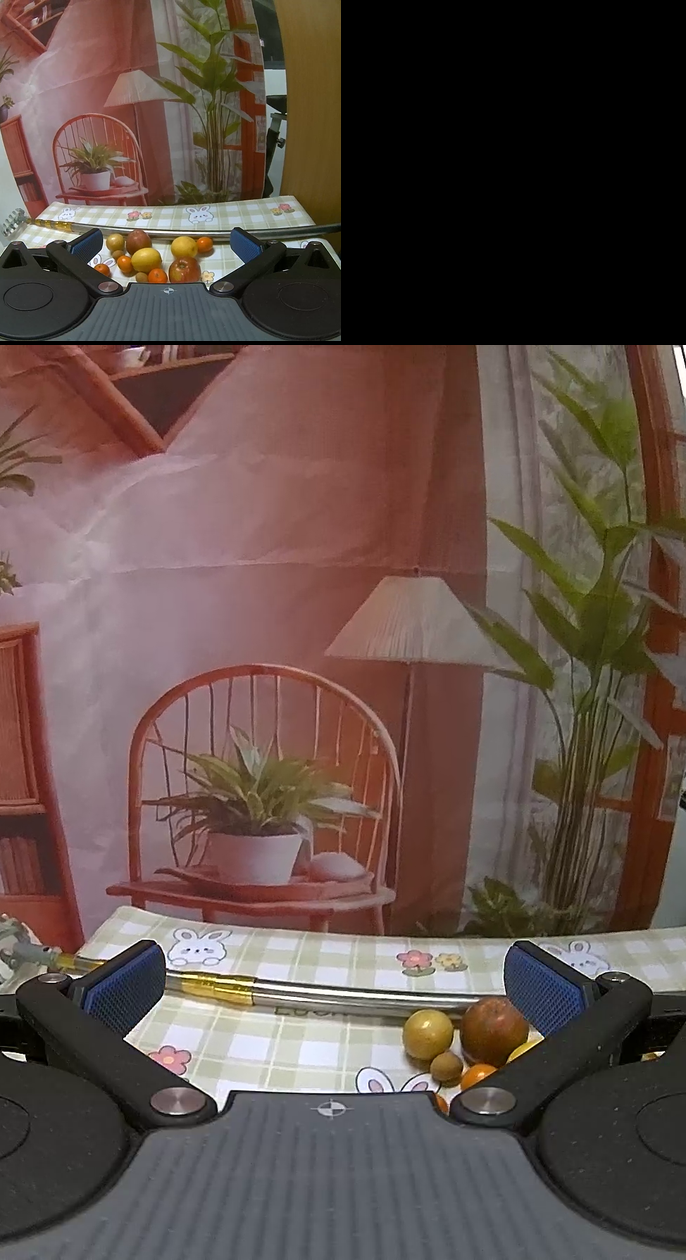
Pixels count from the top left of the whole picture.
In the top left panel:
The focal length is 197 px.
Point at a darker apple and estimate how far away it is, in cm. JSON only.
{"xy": [139, 241], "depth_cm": 42.3}
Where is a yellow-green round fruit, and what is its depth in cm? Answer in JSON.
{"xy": [115, 242], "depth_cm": 44.5}
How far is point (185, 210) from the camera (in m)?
0.603
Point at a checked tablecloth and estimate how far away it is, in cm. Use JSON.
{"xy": [241, 212], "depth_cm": 54.6}
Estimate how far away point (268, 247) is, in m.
0.085
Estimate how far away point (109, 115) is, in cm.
69.7
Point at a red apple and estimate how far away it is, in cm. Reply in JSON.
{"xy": [184, 269], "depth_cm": 33.0}
